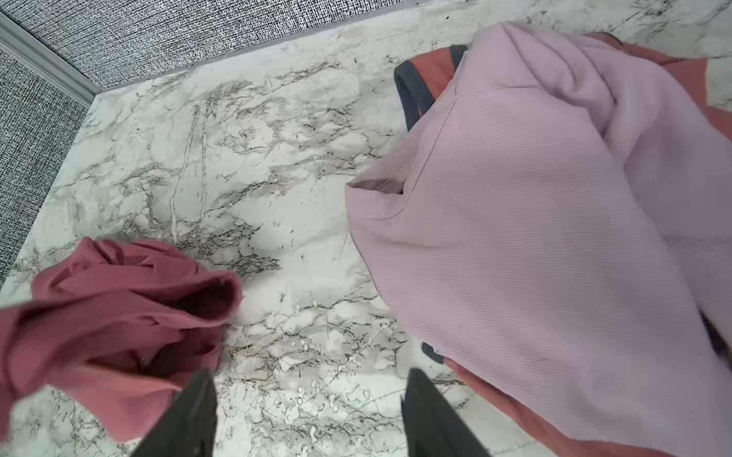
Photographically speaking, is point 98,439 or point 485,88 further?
point 98,439

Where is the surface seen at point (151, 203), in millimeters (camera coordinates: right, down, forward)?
(-308, -33, 456)

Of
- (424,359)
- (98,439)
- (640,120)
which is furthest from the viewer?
(98,439)

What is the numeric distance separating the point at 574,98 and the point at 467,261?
0.390 feet

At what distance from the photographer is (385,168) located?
0.335 m

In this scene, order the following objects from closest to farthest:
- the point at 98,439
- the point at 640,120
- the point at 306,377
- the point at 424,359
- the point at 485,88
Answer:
the point at 640,120, the point at 485,88, the point at 424,359, the point at 306,377, the point at 98,439

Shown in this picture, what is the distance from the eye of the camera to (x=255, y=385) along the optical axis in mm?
323

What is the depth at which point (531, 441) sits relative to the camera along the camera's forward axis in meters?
0.256

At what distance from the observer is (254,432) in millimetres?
309

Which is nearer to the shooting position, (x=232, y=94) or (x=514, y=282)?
(x=514, y=282)

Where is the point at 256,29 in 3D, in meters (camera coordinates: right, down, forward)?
(-0.177, -0.301, 0.514)

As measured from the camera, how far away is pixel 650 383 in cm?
19.7

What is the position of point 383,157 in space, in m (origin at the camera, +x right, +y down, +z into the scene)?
(0.015, -0.066, 0.341)

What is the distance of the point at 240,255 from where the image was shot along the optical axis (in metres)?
0.377

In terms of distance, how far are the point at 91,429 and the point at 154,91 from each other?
487 millimetres

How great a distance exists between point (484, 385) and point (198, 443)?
0.220m

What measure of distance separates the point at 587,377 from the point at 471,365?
0.058 meters

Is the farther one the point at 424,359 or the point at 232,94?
the point at 232,94

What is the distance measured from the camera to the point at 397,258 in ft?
0.903

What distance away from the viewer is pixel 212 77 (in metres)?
0.512

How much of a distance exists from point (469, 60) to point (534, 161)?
0.089 meters

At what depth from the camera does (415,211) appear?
10.39 inches

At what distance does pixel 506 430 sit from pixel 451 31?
35.5cm
